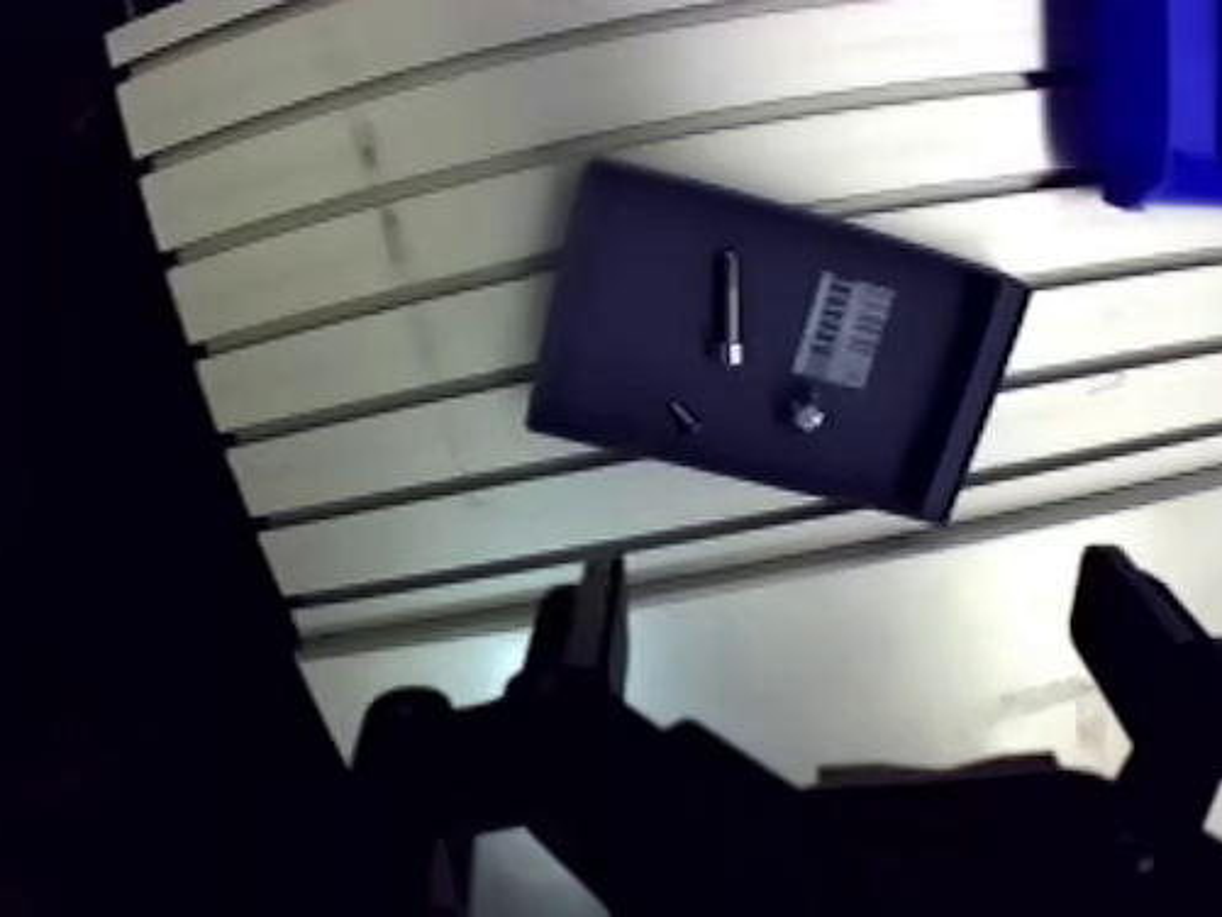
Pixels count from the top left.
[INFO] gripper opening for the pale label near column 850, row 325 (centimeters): 4
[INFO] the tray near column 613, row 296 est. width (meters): 0.13
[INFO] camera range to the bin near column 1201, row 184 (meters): 0.39
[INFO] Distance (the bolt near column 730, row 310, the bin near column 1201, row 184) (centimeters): 24
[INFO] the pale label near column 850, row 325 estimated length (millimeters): 51
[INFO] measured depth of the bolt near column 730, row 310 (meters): 0.42
